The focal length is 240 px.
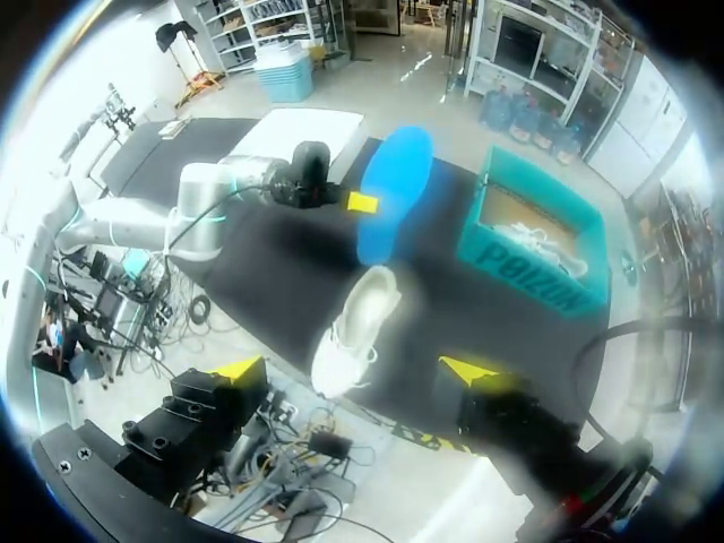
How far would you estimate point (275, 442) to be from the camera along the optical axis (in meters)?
0.936

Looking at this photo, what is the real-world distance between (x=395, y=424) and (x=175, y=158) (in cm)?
177.1

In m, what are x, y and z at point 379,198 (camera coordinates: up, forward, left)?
(0.106, 0.324, -0.034)

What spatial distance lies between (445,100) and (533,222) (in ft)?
7.502

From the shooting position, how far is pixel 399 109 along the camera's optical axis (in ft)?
6.308

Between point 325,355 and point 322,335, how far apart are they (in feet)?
0.256

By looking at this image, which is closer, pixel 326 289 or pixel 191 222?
pixel 191 222

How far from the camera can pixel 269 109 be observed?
212.5 centimetres

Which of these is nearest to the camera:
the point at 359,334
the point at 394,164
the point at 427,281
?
the point at 394,164

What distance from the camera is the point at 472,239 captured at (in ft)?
1.488

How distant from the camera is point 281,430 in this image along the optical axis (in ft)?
3.205

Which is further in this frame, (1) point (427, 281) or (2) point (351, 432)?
(2) point (351, 432)

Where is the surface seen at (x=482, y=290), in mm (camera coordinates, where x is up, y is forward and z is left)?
(-38, 512, -304)

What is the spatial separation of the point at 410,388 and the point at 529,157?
7.690ft

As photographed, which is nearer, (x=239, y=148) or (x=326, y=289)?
(x=326, y=289)

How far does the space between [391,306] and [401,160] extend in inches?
11.77

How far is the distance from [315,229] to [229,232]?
275 millimetres

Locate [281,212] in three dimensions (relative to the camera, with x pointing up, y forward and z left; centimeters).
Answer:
(17.6, 63.9, 20.9)

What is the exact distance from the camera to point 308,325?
1.729 feet

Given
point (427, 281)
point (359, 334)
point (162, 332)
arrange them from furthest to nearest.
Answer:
1. point (162, 332)
2. point (427, 281)
3. point (359, 334)

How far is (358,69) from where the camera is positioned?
2.364m

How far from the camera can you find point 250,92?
2437mm

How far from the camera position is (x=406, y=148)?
284 mm
